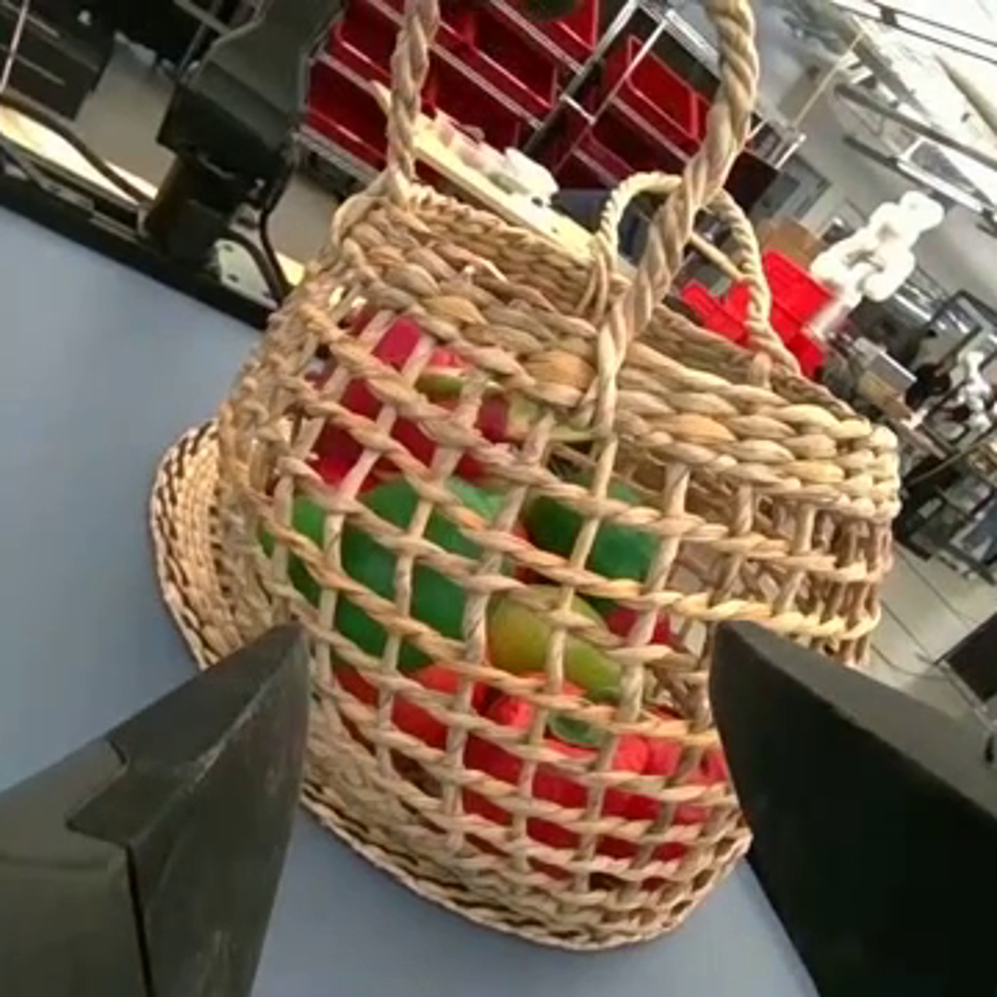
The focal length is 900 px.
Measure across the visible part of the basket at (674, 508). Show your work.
True span ~ 29.0 cm
Edges: (363, 850), (750, 112)
Span in pixels = sqrt((750 - 363)**2 + (850 - 112)**2) = 833 px
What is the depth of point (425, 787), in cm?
32.2
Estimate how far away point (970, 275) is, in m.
5.286
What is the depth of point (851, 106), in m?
5.402
